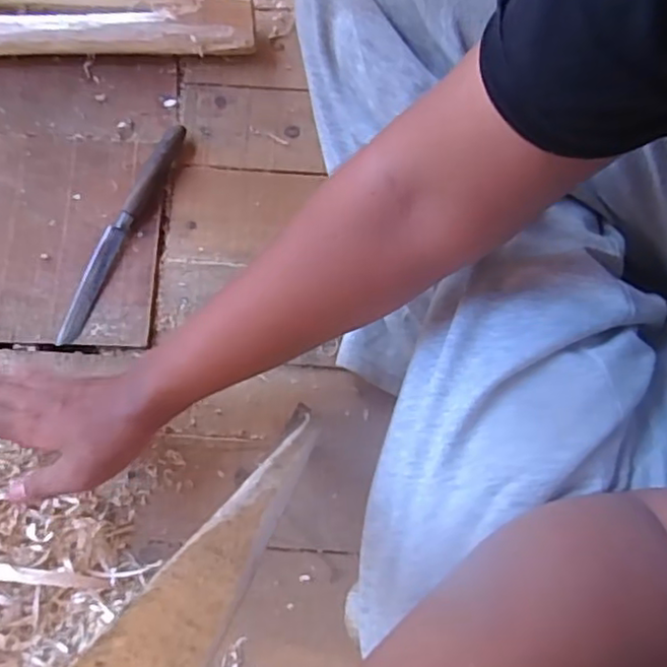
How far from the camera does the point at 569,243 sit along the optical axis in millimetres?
431

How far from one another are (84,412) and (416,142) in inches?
11.57

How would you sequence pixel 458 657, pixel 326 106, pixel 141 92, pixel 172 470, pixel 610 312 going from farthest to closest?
pixel 141 92 → pixel 172 470 → pixel 326 106 → pixel 610 312 → pixel 458 657

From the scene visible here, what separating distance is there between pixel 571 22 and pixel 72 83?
1.619ft

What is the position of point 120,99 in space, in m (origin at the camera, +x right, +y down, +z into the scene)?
(-0.198, -0.217, 0.584)

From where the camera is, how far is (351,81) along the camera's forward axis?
434 millimetres

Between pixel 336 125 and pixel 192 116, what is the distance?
0.186 metres

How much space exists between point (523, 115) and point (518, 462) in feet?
0.569

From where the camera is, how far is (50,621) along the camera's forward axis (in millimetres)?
507

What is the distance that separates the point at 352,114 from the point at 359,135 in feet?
0.050

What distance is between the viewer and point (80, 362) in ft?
1.807

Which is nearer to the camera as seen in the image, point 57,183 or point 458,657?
point 458,657

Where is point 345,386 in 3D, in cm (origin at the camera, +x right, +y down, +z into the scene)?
(1.0, 4.4, 55.1)

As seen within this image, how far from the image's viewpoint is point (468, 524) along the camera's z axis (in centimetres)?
33.1

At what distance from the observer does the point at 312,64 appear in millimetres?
468

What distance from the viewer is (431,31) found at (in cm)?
41.1

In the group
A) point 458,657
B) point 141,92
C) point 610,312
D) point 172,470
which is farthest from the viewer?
point 141,92

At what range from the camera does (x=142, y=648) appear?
171mm

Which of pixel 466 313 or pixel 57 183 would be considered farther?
pixel 57 183

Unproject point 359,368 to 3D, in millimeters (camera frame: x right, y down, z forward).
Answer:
(22, 27, 531)

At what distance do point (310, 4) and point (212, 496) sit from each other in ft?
1.277

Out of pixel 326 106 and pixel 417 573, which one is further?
pixel 326 106

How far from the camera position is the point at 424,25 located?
41.2 centimetres
